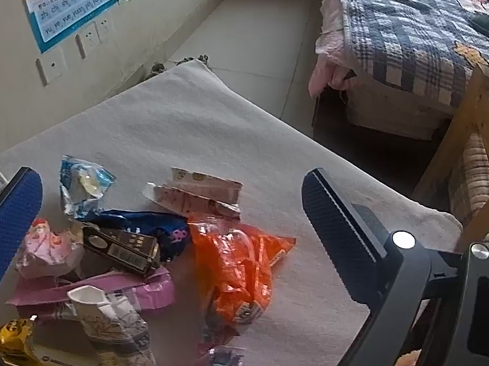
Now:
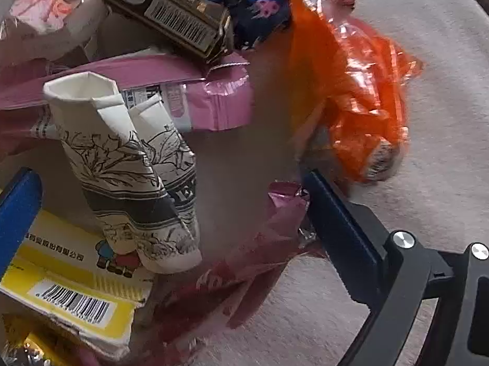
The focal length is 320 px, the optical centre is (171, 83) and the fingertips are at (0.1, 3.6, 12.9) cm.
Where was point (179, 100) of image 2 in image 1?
[132, 296]
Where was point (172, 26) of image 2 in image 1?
[123, 258]
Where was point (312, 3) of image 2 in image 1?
[204, 231]
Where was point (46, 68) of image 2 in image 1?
[54, 281]
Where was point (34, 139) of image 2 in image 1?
[54, 319]
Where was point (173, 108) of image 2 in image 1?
[129, 300]
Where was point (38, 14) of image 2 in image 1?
[45, 250]
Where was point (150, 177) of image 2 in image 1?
[124, 334]
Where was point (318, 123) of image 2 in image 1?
[211, 298]
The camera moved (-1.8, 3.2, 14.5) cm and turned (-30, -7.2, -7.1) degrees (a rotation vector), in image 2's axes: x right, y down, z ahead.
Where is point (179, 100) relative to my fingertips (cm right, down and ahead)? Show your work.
Match in image 1: (132, 296)
Lens distortion: too large to triangulate
Depth by eye ≈ 15.2 cm
Right of the camera = (x - centre x) · depth / focal length = (179 - 171) · 15.2 / 320 = 0.4 cm
Down from the camera = (y - centre y) · depth / focal length = (100 - 83) · 15.2 / 320 = 0.8 cm
Offset = (right, down, depth) - fingertips = (0.4, 0.8, 15.2) - (0.1, 3.6, 12.9) = (0.3, -2.8, 2.3) cm
Would closing now pinch that exact spot? no
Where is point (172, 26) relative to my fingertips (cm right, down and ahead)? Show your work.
Match in image 1: (123, 258)
Lens distortion: too large to triangulate
Depth by eye ≈ 15.6 cm
Right of the camera = (x - centre x) · depth / focal length = (172 - 171) · 15.6 / 320 = 0.0 cm
Down from the camera = (y - centre y) · depth / focal length = (26 - 83) · 15.6 / 320 = -2.8 cm
Offset = (right, down, depth) - fingertips = (0.0, -2.8, 15.6) - (0.1, 3.6, 12.9) = (-0.1, -6.4, 2.7) cm
Would closing now pinch that exact spot? no
